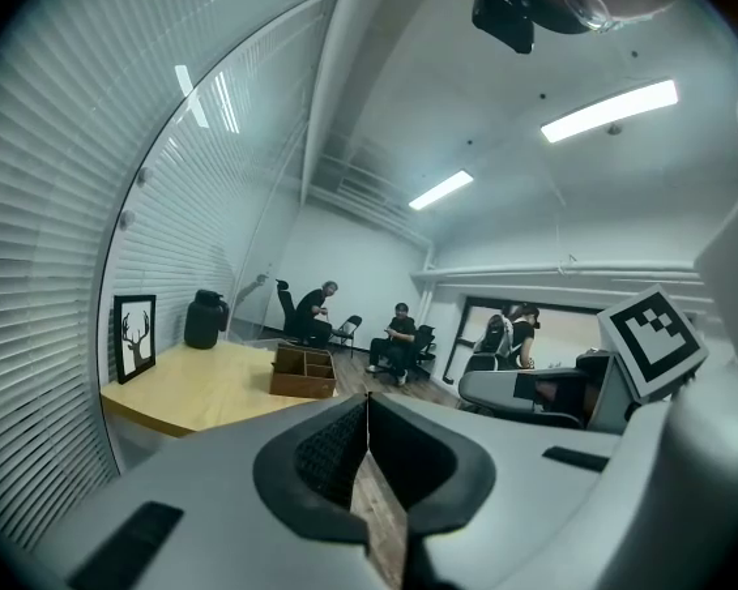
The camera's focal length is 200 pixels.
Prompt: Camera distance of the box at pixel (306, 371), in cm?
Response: 60.5 cm or so.

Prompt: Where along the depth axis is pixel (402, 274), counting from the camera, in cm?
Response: Estimated at 408.1 cm.

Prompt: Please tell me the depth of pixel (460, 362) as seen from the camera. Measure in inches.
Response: It's about 128.4 in away.

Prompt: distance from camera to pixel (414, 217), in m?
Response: I'd estimate 3.758 m.

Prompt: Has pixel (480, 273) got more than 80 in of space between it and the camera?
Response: Yes.

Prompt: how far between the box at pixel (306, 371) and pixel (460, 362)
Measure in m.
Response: The distance is about 3.371 m.

